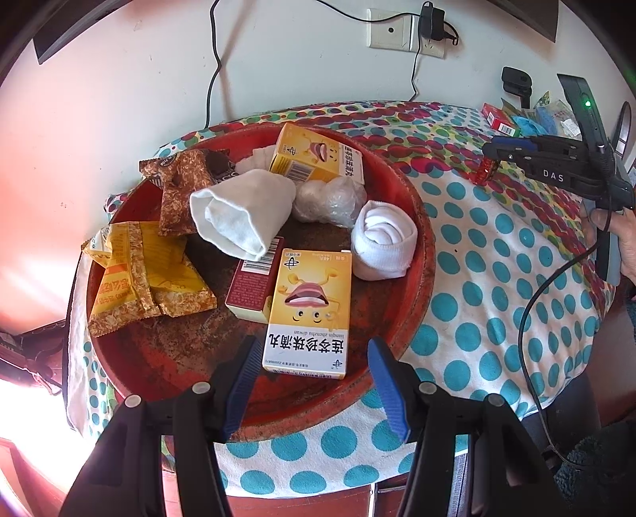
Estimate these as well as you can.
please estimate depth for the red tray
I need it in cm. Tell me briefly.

Roughly 17 centimetres from the viewpoint.

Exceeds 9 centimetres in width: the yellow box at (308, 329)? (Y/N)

N

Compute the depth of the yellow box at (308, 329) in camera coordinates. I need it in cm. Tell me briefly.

Close to 15 centimetres.

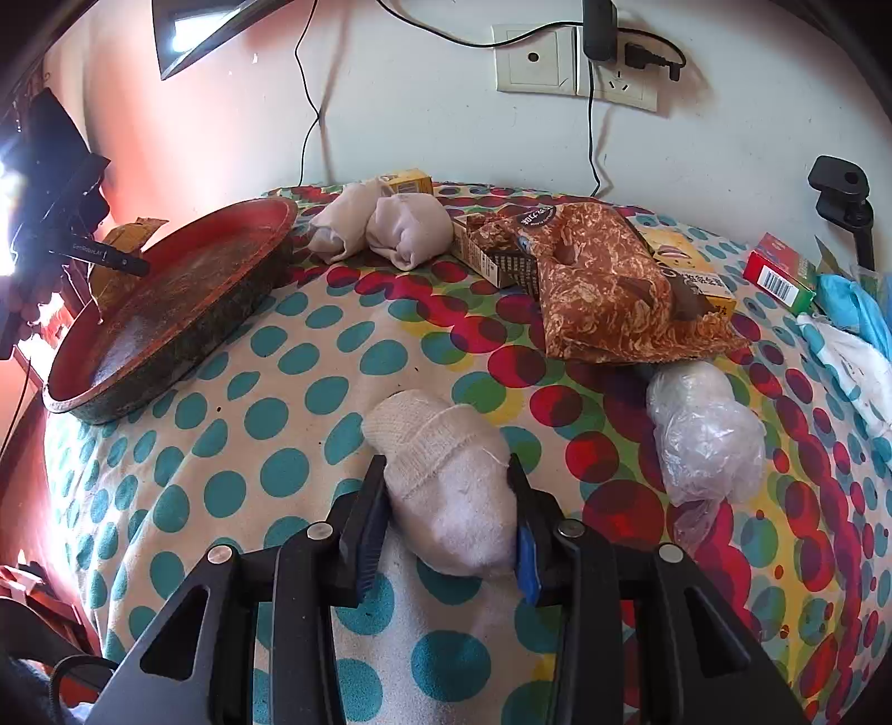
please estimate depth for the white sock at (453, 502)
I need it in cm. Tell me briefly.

Roughly 9 centimetres from the viewpoint.

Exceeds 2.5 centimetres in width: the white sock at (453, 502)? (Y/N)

Y

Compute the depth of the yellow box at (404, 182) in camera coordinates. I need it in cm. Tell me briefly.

Close to 30 centimetres.

